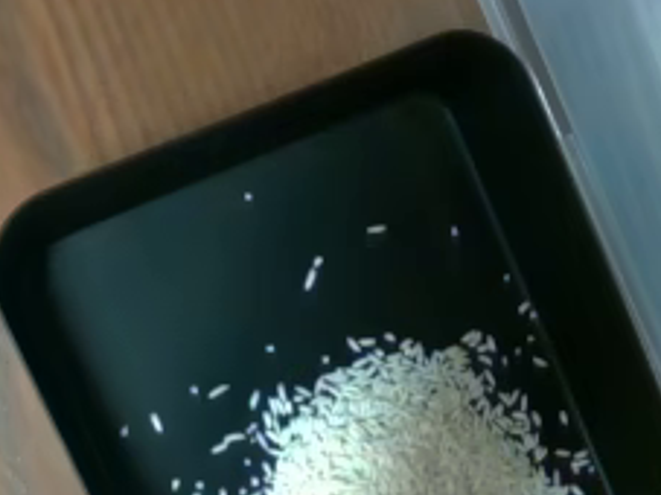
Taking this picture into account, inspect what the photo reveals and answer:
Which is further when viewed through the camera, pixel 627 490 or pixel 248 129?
pixel 627 490

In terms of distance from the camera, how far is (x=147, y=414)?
303 millimetres

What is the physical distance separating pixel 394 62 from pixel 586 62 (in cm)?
7.3

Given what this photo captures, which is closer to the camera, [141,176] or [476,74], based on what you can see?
[141,176]

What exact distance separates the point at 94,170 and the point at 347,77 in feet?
0.286

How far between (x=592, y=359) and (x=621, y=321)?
0.071 ft

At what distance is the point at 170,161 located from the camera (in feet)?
0.980

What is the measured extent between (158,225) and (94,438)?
0.237 feet

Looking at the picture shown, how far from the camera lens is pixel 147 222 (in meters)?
0.310

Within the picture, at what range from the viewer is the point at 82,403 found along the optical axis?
29.7cm

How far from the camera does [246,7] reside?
0.328 metres

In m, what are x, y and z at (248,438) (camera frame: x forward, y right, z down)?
(0.313, -0.028, 0.064)

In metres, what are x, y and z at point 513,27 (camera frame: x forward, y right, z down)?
(0.358, 0.066, -0.079)

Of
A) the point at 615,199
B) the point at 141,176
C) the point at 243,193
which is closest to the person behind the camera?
the point at 141,176

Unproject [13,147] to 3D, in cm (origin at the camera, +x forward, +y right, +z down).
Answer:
(29.8, -10.1, -3.1)

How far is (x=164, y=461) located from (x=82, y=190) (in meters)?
0.091

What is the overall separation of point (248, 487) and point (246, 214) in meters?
0.092

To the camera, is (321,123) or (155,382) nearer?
(155,382)

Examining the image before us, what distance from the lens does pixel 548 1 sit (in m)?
0.348

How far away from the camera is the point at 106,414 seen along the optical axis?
11.76 inches

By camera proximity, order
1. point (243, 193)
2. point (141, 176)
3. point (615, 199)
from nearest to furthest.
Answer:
1. point (141, 176)
2. point (243, 193)
3. point (615, 199)

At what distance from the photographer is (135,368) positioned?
30.3 cm

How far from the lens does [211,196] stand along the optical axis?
0.318 metres
